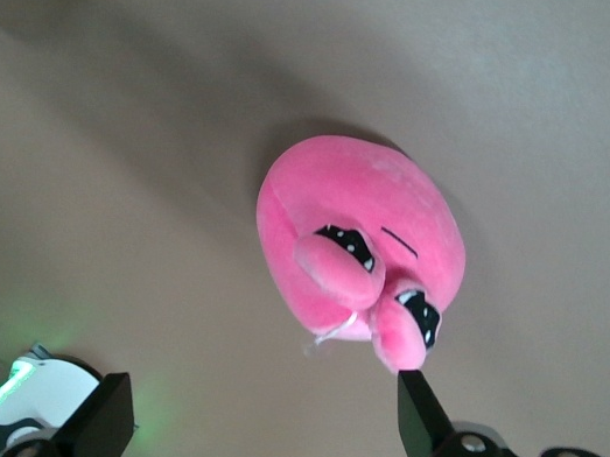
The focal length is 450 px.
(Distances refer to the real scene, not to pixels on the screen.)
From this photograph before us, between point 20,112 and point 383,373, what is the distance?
0.500 meters

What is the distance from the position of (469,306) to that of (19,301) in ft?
1.876

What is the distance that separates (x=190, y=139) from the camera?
0.455m

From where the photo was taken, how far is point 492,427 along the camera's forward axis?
0.504 meters

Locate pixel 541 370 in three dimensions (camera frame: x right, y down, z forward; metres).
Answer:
(0.240, 0.144, 0.464)

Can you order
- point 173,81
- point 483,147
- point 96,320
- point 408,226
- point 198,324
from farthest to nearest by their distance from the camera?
point 96,320
point 198,324
point 173,81
point 483,147
point 408,226

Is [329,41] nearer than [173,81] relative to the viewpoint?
Yes

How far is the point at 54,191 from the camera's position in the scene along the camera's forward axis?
0.520 meters

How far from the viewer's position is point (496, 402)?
49.1cm

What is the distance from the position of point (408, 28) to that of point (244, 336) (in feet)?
1.220

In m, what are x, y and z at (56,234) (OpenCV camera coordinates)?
(-0.304, 0.008, 0.543)

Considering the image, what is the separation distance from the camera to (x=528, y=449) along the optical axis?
50.4 centimetres

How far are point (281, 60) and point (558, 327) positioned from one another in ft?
1.204

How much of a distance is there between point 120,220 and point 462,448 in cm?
48.2

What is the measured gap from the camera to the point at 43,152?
1.649 ft

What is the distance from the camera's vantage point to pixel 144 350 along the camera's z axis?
58.2 centimetres

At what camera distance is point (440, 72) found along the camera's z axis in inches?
14.98

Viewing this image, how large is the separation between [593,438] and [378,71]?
0.438 metres

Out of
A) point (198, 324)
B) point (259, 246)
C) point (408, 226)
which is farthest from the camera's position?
point (198, 324)

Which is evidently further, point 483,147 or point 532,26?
point 483,147

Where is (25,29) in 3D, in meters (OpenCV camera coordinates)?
(-0.290, -0.206, 0.451)

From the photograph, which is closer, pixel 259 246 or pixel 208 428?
pixel 259 246

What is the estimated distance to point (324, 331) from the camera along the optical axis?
347mm
